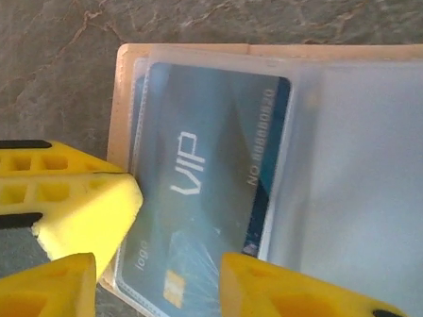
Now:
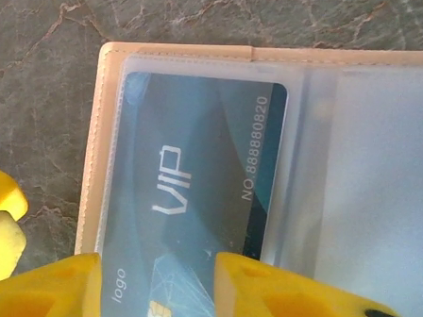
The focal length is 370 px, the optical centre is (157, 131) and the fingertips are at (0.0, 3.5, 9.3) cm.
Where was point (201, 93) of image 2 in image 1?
[215, 85]
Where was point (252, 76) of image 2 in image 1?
[260, 70]
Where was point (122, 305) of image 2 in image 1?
[144, 272]
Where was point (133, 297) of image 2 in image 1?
[153, 266]
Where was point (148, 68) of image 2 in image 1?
[170, 59]
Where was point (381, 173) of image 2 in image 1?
[362, 157]
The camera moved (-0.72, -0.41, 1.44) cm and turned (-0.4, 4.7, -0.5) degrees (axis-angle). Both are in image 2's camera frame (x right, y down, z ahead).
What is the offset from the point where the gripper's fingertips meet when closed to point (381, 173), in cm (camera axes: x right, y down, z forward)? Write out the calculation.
Match in image 1: (362, 157)
Lens distortion: small
Without the rotation = (362, 157) rotated by (0.4, -4.7, 0.5) degrees = (324, 155)
Disparity in x = 324 - 381 = -57 px
Pixels from centre = 324 - 157 = 167 px
Depth = (focal length * move right - pixels from centre * move ahead) / disparity = (370 * (-0.72) - 167 * 1.44) / (-57) = (-266.4 - 240.48) / (-57) = -506.88 / (-57) = 8.9 cm
Right of the camera = (x - centre x) * depth / focal length = (381 - 157) * 8.9 / 370 = 5.4 cm
Down from the camera = (y - centre y) * depth / focal length = (173 - 131) * 8.9 / 370 = 1.0 cm
From the fingertips = (right, down, depth) - fingertips = (5.4, 1.0, 8.9) - (0.0, 3.5, 9.3) = (5.4, -2.5, -0.4) cm
Between the fingers? no
